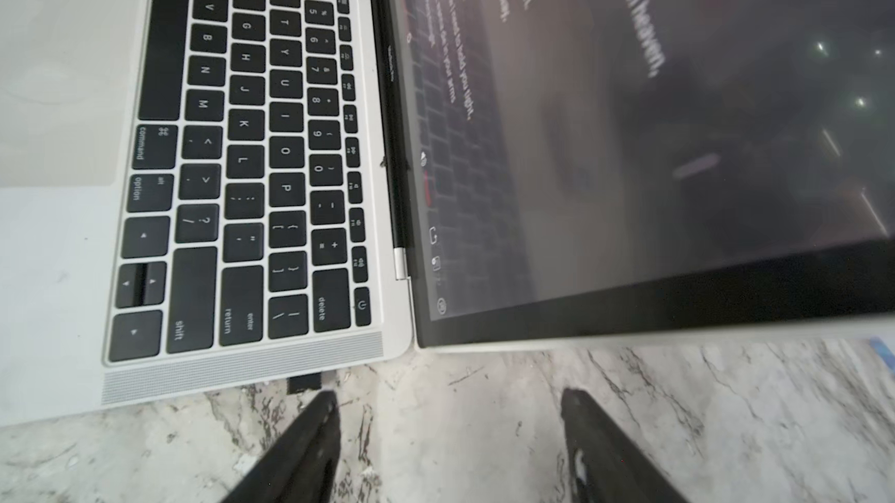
How much does the wrist need to advance for the fingertips to be even with the small black wireless mouse receiver at (304, 383)? Roughly is fine. Tell me briefly.

The small black wireless mouse receiver at (304, 383): 45 millimeters.

left or right to line up w/ the small black wireless mouse receiver at (304, 383)? Tell me briefly.

Hmm, left.

